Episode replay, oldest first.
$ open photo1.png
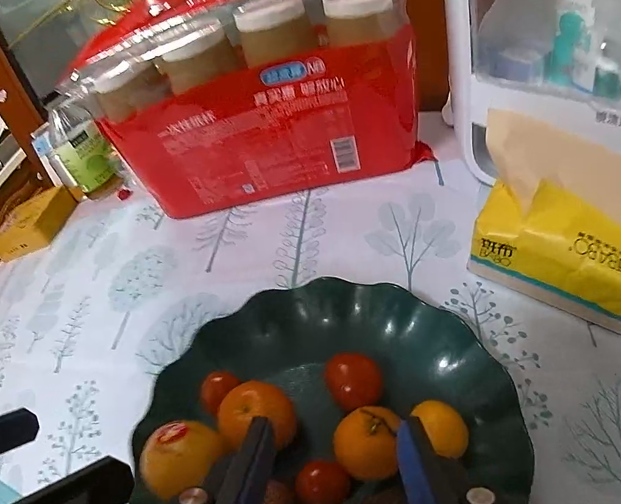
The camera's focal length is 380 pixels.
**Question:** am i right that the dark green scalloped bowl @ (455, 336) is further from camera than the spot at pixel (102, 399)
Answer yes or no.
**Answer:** no

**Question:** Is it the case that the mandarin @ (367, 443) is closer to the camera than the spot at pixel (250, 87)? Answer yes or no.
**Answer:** yes

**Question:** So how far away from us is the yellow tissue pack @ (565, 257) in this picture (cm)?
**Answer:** about 19.6 centimetres

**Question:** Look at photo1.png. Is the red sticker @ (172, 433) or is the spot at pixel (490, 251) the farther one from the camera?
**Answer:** the spot at pixel (490, 251)

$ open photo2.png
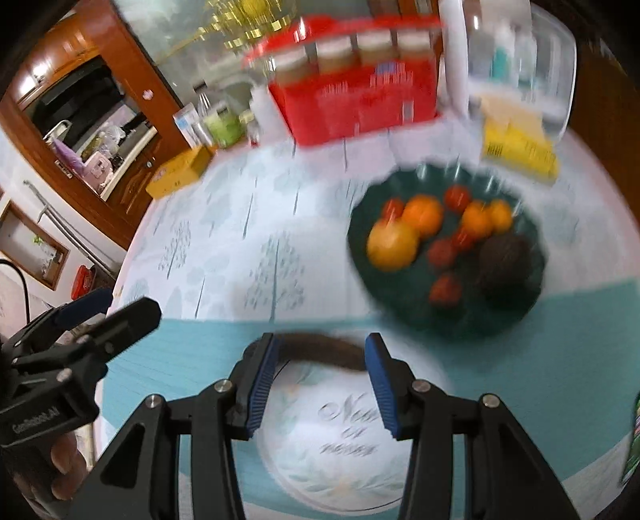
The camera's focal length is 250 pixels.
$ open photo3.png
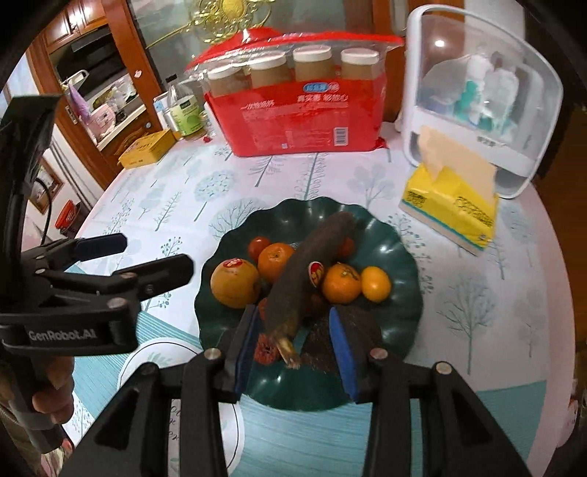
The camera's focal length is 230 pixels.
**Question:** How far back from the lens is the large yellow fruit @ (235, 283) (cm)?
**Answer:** about 20.6 centimetres

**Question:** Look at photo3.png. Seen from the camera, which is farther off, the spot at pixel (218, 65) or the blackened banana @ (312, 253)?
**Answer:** the spot at pixel (218, 65)

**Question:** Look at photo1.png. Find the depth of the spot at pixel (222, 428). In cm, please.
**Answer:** about 18.8 centimetres

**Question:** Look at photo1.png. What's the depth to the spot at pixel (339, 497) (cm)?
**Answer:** about 15.7 centimetres

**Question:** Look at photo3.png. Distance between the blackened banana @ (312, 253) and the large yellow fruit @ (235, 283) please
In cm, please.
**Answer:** about 7.7 centimetres

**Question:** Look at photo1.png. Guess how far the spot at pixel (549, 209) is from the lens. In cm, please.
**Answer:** about 20.3 centimetres

